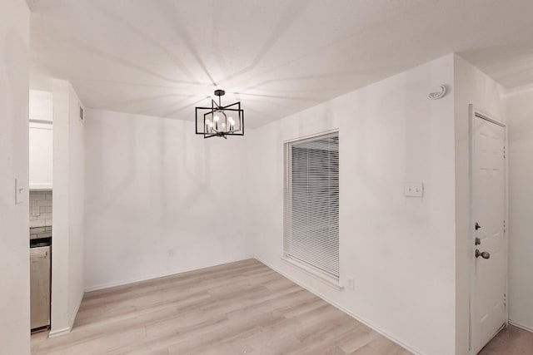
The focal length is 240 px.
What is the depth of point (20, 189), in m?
1.346
